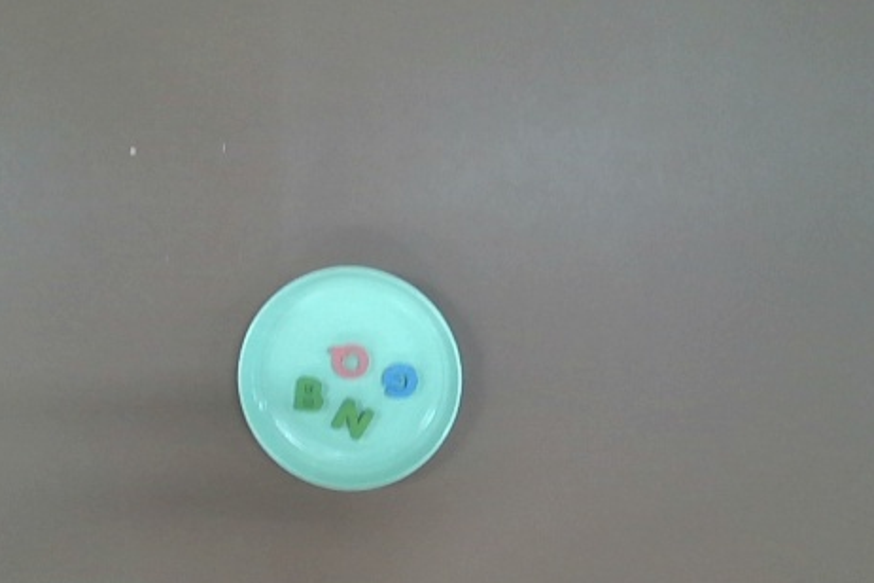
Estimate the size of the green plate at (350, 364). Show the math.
Actual size ≈ 20.0 cm
Edges: (349, 267), (349, 489)
Size in the image = 489 − 267 = 222 px
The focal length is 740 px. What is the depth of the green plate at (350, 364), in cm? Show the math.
Distance from the camera = focal length × actual size ÷ size in the image = 740 × 20.0 ÷ 222 = 66.7 cm
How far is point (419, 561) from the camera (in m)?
0.702
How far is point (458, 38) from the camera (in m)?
0.615
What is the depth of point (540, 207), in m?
0.636
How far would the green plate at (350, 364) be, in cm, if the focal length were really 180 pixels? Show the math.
Distance from the camera = focal length × actual size ÷ size in the image = 180 × 20.0 ÷ 222 = 16.2 cm
